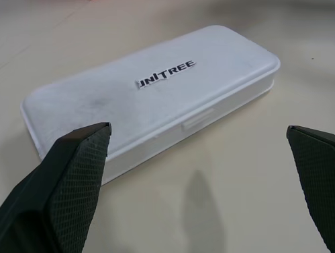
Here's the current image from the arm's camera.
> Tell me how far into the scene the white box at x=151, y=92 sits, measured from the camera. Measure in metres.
0.173
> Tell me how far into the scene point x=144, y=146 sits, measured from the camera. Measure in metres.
0.159
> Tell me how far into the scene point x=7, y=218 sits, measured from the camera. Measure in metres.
0.057
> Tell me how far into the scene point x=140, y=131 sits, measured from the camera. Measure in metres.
0.153
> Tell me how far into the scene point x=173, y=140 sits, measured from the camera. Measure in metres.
0.177
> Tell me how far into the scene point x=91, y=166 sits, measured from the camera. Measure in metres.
0.084
